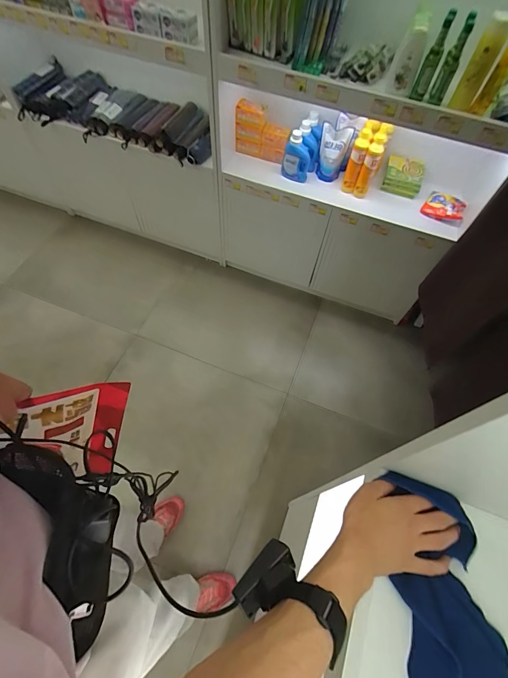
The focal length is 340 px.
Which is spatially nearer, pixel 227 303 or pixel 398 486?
pixel 398 486

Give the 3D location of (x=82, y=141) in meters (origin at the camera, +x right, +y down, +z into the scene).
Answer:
(-0.767, -0.882, 1.524)

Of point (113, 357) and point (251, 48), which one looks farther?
point (113, 357)

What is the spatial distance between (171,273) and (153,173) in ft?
1.74

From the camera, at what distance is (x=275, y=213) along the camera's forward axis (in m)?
1.46

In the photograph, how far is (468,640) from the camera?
0.39 metres

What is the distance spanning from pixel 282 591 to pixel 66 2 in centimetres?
169.4

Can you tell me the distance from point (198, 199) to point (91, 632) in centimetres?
152.0

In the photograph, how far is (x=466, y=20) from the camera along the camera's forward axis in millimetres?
741

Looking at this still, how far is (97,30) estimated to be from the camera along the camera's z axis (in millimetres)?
1147

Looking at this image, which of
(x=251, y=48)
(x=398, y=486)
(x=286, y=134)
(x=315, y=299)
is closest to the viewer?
(x=398, y=486)

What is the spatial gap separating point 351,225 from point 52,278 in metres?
1.57

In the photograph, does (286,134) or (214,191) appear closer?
(286,134)

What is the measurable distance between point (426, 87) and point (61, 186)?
1700 mm

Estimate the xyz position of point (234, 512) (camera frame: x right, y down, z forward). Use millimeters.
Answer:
(-72, 643, 1269)

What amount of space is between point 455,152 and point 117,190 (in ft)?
4.76

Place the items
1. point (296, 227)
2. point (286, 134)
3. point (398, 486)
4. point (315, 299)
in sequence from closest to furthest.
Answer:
point (398, 486)
point (286, 134)
point (296, 227)
point (315, 299)

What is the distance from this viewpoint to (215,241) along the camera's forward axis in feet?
5.76

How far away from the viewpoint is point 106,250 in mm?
1959

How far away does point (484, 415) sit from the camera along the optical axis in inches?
11.32

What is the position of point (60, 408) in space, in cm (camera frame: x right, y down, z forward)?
(-40.8, 14.6, 72.0)

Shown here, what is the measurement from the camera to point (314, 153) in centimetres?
131.8

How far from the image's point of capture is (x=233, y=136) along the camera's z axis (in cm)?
142.2
